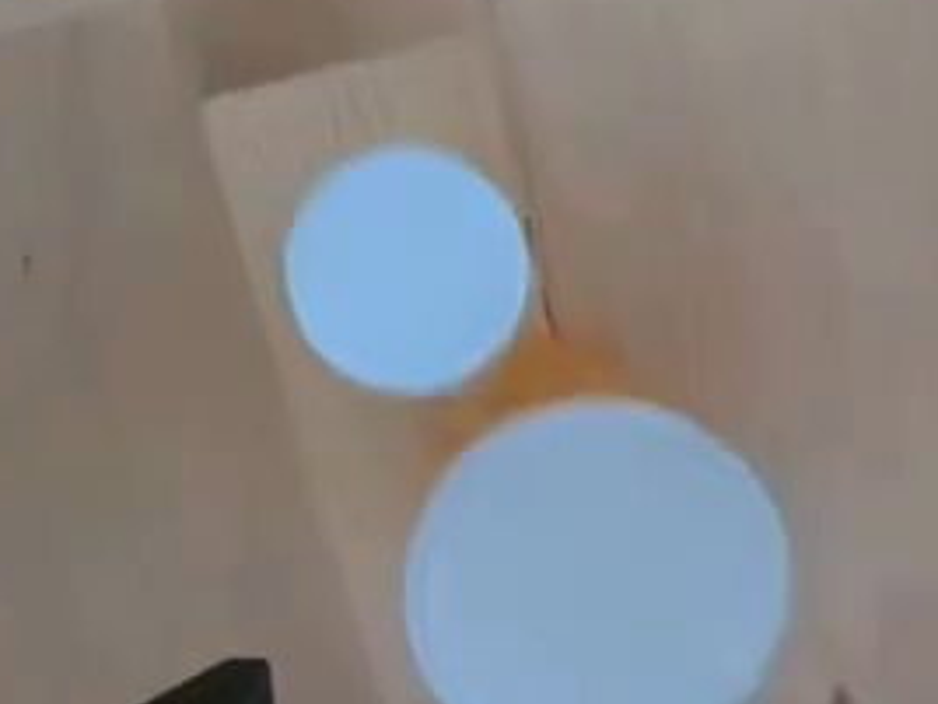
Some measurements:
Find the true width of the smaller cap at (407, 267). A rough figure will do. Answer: Around 26 millimeters.
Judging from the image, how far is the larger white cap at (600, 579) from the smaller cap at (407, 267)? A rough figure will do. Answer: Around 41 millimeters.
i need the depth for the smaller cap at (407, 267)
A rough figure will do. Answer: Around 121 millimeters.
